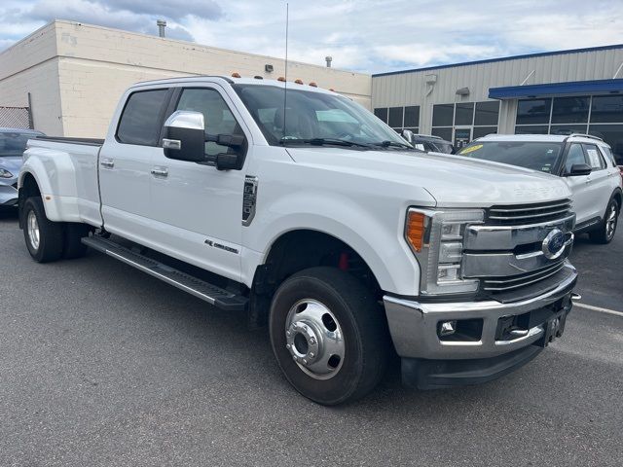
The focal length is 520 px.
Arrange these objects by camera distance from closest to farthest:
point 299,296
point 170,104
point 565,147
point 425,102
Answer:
1. point 299,296
2. point 170,104
3. point 565,147
4. point 425,102

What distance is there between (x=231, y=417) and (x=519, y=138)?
6.73m

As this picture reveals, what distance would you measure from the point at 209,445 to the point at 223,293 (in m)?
1.26

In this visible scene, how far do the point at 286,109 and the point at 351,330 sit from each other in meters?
1.90

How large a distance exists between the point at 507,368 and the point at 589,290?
3.87 m

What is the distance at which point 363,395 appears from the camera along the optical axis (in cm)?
312

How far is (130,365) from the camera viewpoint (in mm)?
3768

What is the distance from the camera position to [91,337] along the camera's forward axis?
4266 millimetres

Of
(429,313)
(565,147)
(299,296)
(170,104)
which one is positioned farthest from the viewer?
(565,147)

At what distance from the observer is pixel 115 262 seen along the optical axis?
21.8 ft

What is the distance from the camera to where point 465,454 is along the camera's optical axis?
2.84 meters

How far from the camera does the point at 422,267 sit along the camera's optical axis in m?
2.69

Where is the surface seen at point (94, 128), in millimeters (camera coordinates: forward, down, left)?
(19188, -3855, 7978)

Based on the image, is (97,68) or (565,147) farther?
(97,68)

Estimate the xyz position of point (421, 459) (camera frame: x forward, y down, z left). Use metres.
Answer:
(2.78, 1.21, -0.59)

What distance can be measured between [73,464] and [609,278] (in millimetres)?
6571

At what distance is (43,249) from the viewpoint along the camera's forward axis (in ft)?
20.5

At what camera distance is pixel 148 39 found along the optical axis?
20.3 metres

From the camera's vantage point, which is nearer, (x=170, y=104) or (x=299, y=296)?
(x=299, y=296)

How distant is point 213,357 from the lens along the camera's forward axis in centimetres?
396

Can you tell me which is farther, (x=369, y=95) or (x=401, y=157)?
(x=369, y=95)

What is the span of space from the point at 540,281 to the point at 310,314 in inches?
57.2

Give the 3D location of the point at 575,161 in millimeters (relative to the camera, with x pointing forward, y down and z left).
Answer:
(7750, -1065, -3932)
